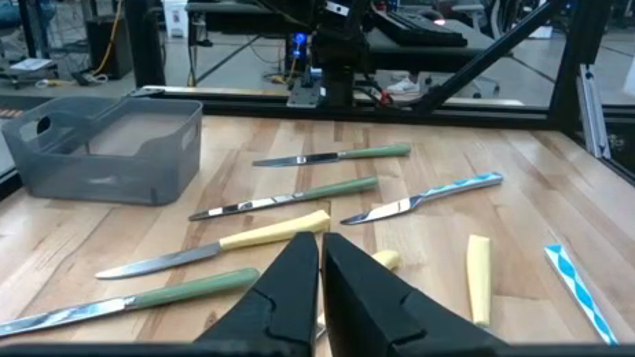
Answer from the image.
Kindly provide the distance between the yellow-handled knife at (227, 240) and the spot at (109, 80). A rough figure will do. Write numbers in words.
Four thousand three hundred sixty-one millimetres.
Distance of the spot at (502, 250) from camera < 800 millimetres? True or false?
True.
Which has the larger depth value, the yellow-handled knife at (227, 240) or the spot at (109, 80)?
The spot at (109, 80).
What depth would a depth sensor at the camera report for the spot at (518, 118)? A rough figure will do. Write numbers in words.
Seven hundred forty-three millimetres.
